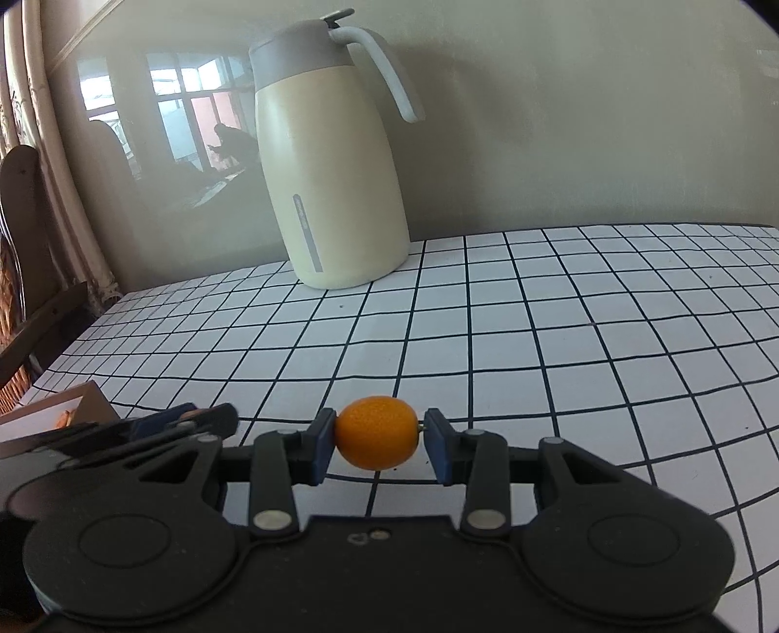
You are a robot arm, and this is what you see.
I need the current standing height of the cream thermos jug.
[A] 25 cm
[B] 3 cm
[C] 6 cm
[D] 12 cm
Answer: [A] 25 cm
